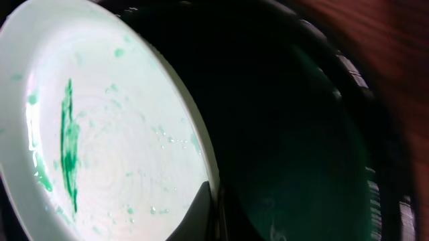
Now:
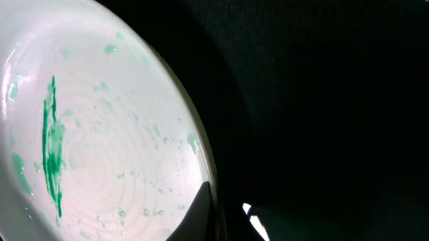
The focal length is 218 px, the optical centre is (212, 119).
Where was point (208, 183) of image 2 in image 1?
on the gripper
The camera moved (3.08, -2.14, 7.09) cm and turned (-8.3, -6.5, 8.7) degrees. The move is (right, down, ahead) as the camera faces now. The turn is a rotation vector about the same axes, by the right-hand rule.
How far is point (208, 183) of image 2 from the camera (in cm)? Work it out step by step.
Match in image 1: it moves with the camera, so can't triangulate
Depth ≈ 8.9 cm
